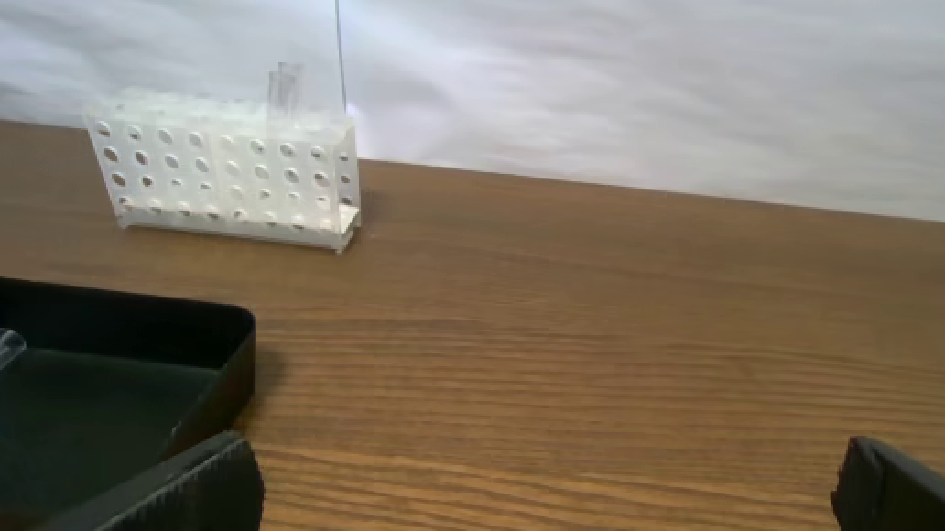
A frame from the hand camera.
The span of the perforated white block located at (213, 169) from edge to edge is 4.0 in.
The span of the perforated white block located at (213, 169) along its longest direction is 7.4 in.
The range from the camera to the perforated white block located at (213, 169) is 17.5 in.
